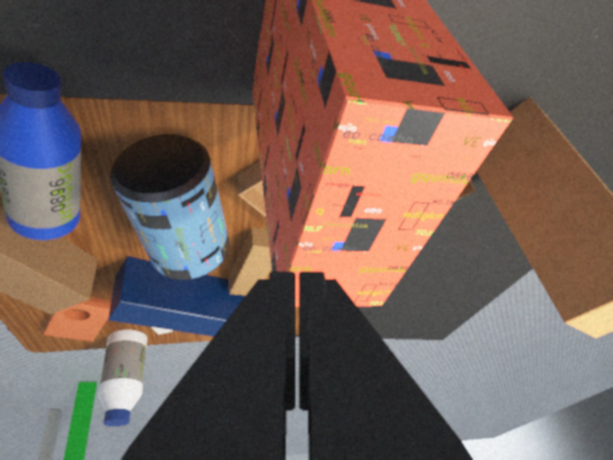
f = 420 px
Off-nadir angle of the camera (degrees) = 51 degrees
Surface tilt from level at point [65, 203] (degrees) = 49 degrees
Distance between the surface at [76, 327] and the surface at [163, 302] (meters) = 0.168 meters
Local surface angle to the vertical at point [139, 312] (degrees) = 89 degrees
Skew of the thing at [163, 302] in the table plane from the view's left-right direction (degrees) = 35 degrees
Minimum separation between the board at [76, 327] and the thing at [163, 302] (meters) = 0.056 meters
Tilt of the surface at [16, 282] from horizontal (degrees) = 0 degrees
